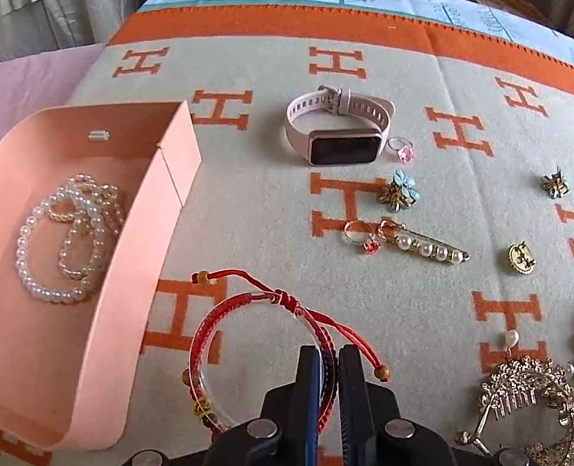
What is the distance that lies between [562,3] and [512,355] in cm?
103.3

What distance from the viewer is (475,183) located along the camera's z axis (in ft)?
0.707

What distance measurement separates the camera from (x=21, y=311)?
0.563 feet

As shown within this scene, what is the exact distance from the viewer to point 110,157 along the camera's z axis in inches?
8.77

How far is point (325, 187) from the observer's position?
0.212 metres

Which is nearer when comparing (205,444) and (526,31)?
(205,444)

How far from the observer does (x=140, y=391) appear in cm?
15.4

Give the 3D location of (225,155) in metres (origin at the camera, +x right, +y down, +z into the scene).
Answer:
(-0.039, -0.049, 0.226)

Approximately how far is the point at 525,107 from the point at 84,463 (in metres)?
0.407

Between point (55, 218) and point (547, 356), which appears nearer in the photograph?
point (547, 356)

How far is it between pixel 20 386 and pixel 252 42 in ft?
1.032

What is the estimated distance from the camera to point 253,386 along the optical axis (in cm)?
15.6

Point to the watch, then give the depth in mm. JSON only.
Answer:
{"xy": [336, 132], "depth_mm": 204}

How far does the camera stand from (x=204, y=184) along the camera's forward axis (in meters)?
0.215

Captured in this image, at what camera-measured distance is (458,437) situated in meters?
0.138

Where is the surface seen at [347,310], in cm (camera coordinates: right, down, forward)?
(2.9, 3.7, 17.4)

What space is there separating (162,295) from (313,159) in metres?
0.114

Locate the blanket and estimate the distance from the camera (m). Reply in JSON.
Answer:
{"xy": [264, 195], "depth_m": 0.210}

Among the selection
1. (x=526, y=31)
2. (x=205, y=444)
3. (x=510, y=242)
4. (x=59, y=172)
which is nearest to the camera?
(x=205, y=444)
